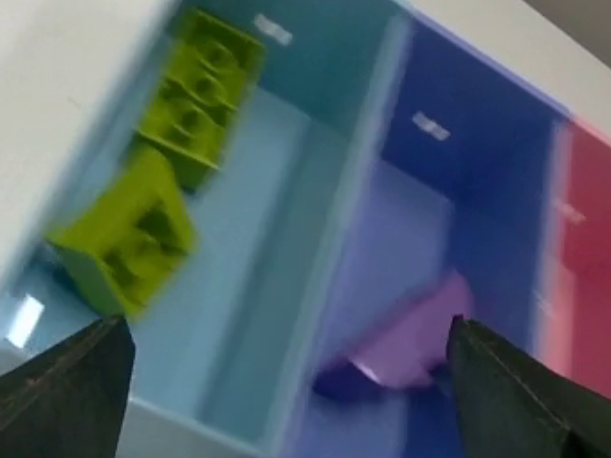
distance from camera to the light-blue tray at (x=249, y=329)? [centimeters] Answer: The light-blue tray at (x=249, y=329) sits about 24.3 centimeters away.
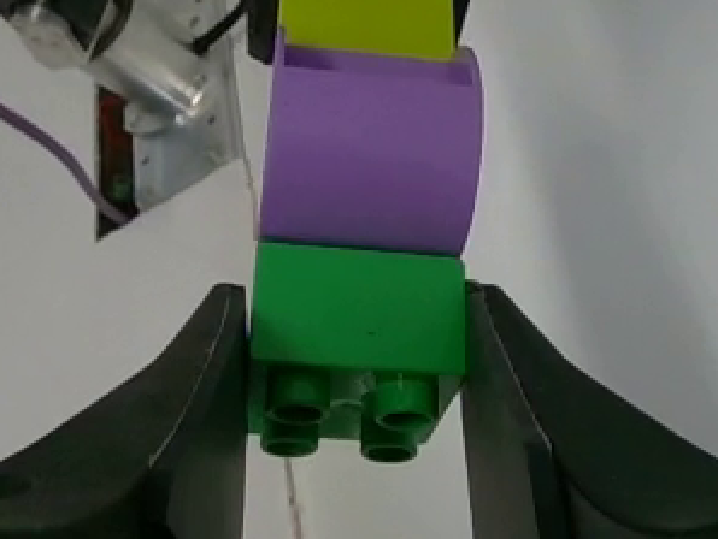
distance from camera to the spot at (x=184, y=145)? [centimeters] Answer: The spot at (x=184, y=145) sits about 64.0 centimeters away.
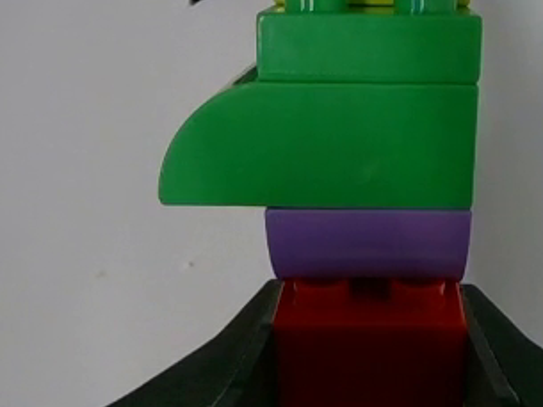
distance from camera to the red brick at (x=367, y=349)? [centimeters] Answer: The red brick at (x=367, y=349) sits about 11.3 centimeters away.
